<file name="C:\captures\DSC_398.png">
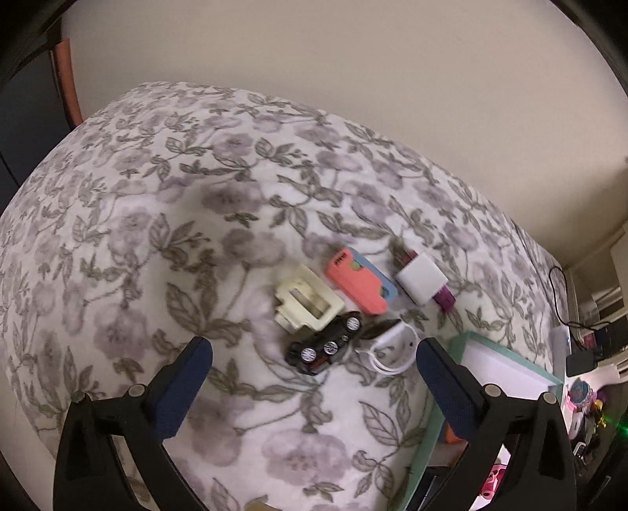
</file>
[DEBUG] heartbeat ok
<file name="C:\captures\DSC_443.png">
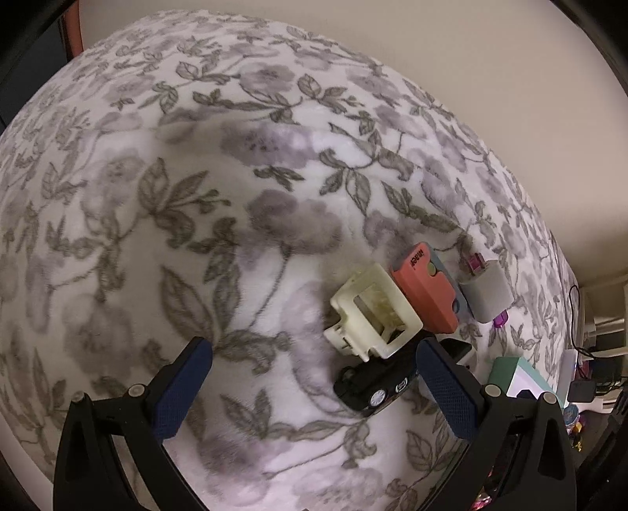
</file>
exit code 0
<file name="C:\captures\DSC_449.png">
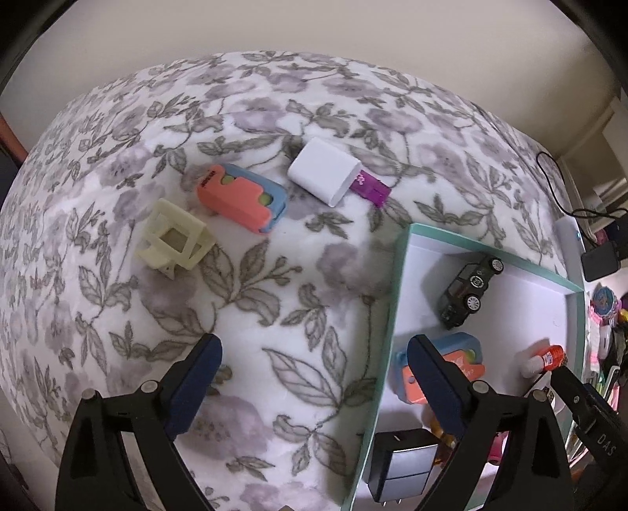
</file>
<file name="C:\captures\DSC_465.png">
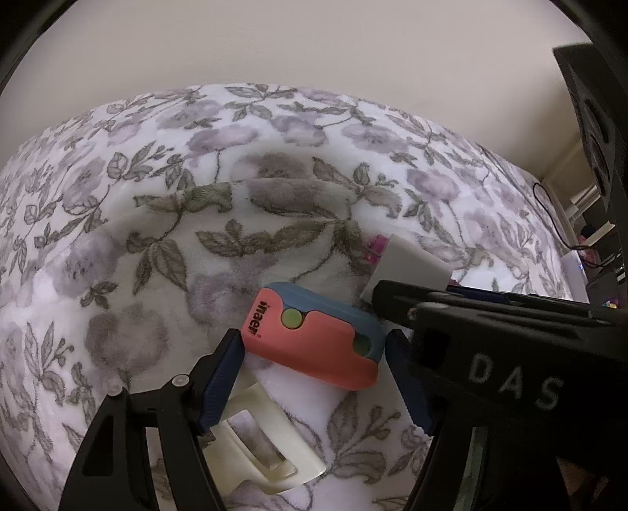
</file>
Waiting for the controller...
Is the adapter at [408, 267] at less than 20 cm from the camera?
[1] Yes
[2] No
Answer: [1] Yes
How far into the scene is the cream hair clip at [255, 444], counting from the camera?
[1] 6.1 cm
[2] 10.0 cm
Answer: [2] 10.0 cm
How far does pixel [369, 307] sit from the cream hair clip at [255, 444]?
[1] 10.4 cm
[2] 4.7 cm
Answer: [1] 10.4 cm
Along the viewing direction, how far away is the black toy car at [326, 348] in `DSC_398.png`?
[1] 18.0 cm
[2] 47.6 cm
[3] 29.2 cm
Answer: [1] 18.0 cm
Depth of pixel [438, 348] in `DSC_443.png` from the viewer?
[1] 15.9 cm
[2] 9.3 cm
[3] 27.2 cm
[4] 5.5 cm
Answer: [2] 9.3 cm
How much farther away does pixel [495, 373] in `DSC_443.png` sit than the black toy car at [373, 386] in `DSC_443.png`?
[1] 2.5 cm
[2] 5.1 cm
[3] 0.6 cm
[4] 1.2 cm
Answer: [2] 5.1 cm
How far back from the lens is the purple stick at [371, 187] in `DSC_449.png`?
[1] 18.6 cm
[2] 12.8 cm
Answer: [1] 18.6 cm
